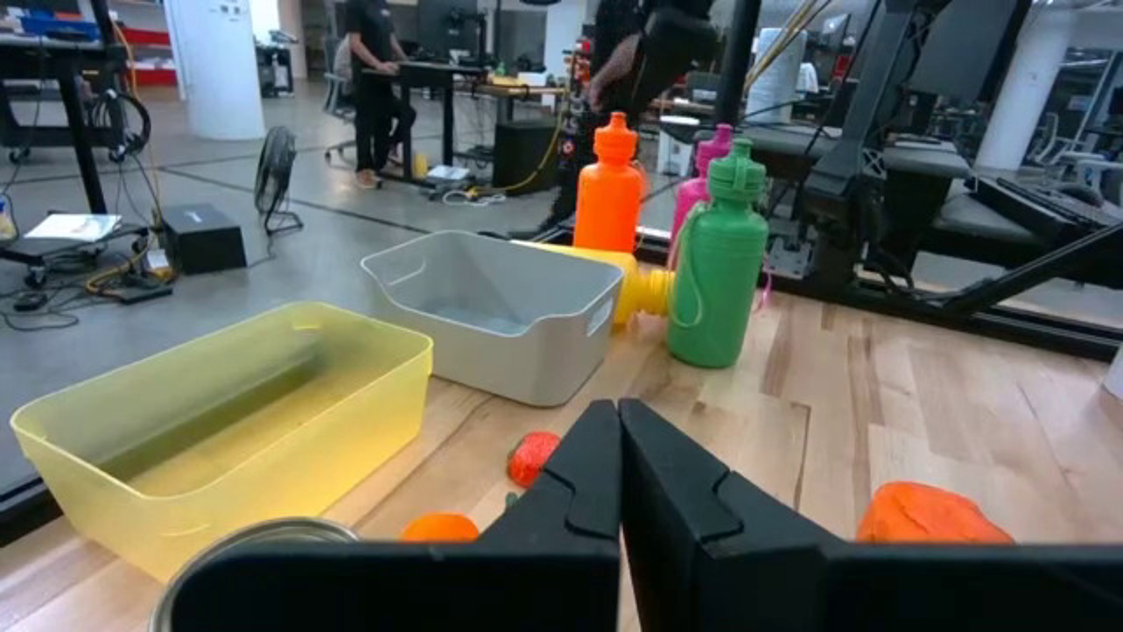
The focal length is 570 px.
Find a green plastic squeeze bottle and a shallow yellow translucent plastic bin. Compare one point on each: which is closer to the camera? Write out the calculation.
Green plastic squeeze bottle: at (723, 244), depth ≈ 46.8 cm
Shallow yellow translucent plastic bin: at (220, 438), depth ≈ 36.2 cm
Compare the depths: 36.2 < 46.8
Closer to the camera: shallow yellow translucent plastic bin
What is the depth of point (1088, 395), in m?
0.528
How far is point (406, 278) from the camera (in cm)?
51.4
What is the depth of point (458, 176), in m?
4.763
